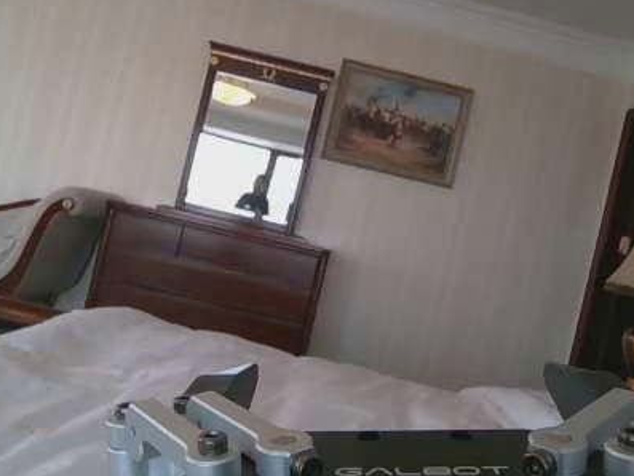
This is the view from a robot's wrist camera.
Tell me if the surface at column 344, row 99 is beyond 8.4 feet from the camera.
Yes
How far back from the lens is the surface at column 187, row 112?
Approx. 11.7 feet
What is the distance between the camera and the surface at column 562, row 71?
Approx. 11.6 feet
what is distance of the surface at column 535, row 336 to the camera
Approx. 11.6 feet
